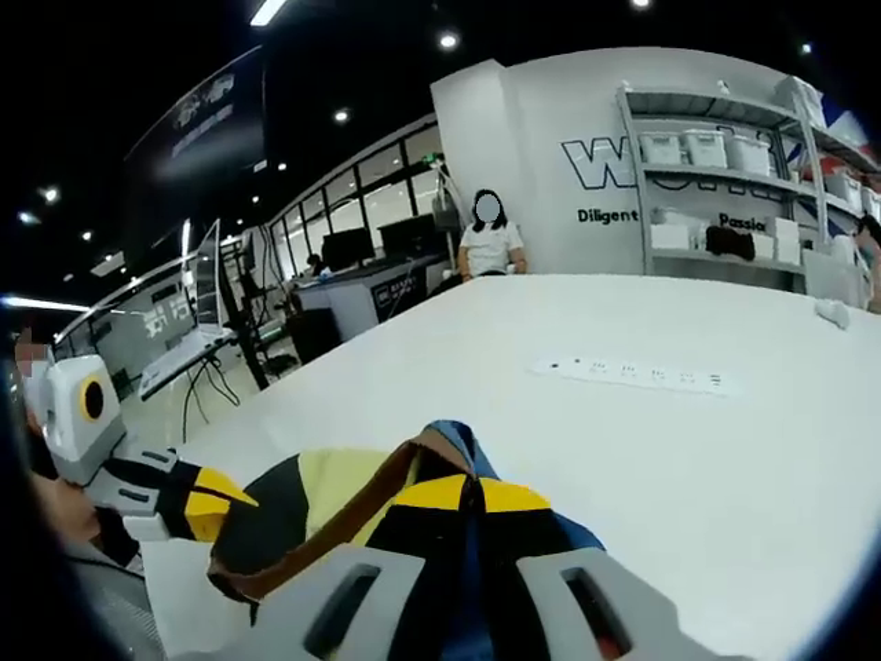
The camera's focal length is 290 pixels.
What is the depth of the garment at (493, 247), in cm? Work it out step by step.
Actual size ~ 41.5 cm
Endpoints: (468, 252), (523, 243)
Size in pixels = sqrt((523 - 468)**2 + (252 - 243)**2) = 56 px
Depth = focal length * actual size / size in pixels = 290 * 41.5 / 56 = 214.9 cm
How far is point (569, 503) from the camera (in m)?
0.187
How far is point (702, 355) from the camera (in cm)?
31.1
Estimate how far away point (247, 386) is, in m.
2.564
